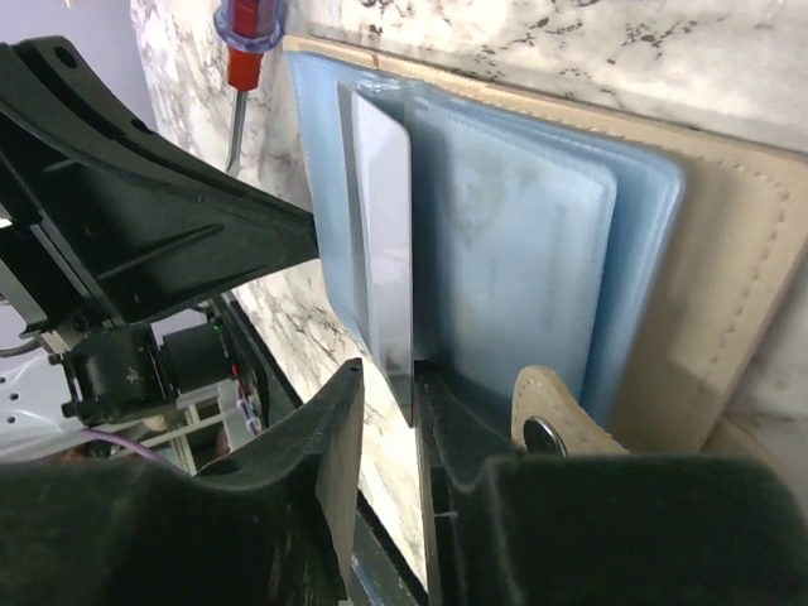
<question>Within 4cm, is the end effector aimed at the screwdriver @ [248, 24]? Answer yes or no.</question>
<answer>No.</answer>
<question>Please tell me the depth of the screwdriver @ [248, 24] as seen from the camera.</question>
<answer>Around 17cm.</answer>
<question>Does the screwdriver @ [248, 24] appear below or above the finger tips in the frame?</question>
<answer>Above.</answer>
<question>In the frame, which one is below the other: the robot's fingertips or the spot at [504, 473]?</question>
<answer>The spot at [504, 473].</answer>
